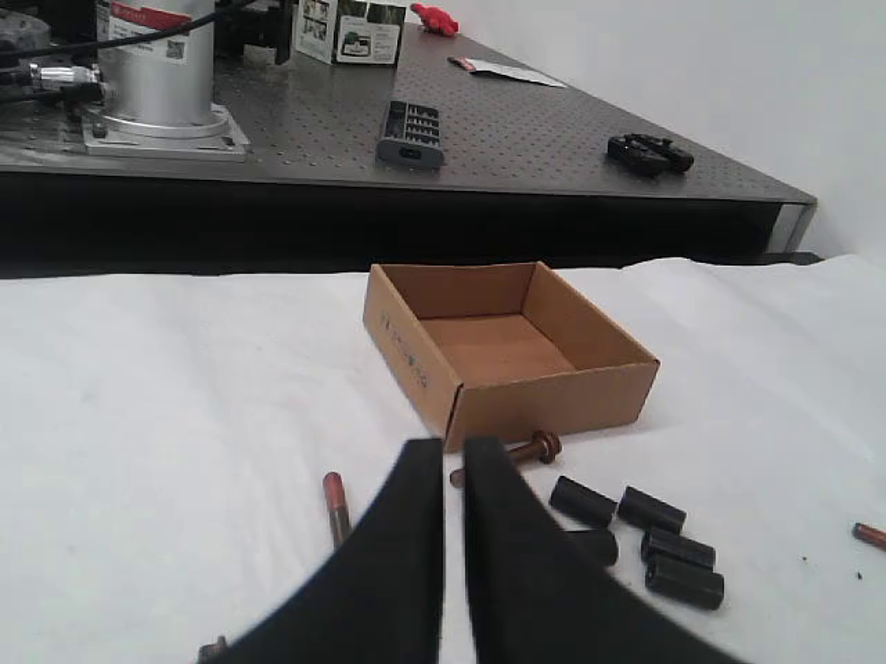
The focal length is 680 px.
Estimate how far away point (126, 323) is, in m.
0.453
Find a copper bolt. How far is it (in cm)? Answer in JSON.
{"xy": [546, 446], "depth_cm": 40.8}
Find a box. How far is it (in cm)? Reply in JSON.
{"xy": [500, 352], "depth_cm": 51.3}
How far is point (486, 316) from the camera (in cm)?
55.7
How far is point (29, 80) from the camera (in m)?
0.561
